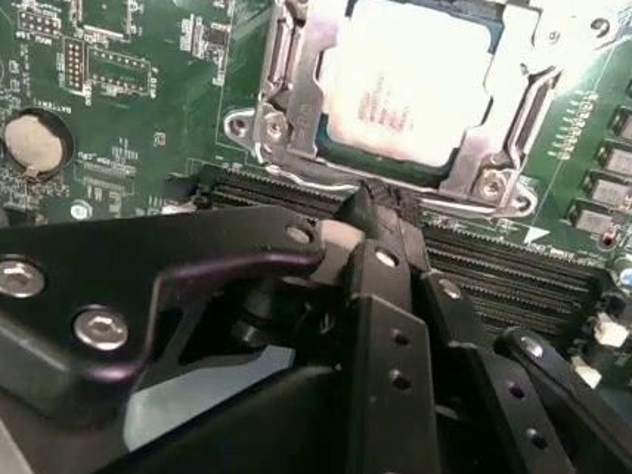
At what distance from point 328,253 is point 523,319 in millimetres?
115

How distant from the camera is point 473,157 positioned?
0.175 metres

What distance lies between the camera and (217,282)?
0.095 metres

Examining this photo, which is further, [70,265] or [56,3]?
[56,3]

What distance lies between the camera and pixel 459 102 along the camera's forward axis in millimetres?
167

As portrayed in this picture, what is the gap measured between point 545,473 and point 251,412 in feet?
0.129

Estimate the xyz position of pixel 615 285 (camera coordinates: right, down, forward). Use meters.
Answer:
(0.098, 0.016, 0.187)

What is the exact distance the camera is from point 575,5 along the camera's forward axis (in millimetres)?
155

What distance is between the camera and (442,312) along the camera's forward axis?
112 mm

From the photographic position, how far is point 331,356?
0.094 m

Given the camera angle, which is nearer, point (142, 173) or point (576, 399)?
point (576, 399)

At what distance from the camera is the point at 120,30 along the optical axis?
7.11 inches

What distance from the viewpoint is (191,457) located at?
6.5cm

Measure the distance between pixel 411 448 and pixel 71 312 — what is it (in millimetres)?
44

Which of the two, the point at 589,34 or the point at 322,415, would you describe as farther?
the point at 589,34

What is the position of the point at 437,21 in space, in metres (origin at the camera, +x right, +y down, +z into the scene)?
(0.033, -0.058, 0.158)

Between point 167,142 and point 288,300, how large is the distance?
0.108 meters

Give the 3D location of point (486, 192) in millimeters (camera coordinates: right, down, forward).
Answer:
(53, -14, 181)

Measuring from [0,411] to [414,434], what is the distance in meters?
0.049

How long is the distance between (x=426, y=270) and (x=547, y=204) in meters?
0.078

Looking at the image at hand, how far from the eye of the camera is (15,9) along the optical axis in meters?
0.183

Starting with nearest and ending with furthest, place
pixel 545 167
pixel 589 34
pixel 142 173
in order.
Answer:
pixel 589 34 → pixel 545 167 → pixel 142 173

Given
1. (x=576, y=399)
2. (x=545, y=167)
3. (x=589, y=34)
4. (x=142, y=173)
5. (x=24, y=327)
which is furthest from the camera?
(x=142, y=173)
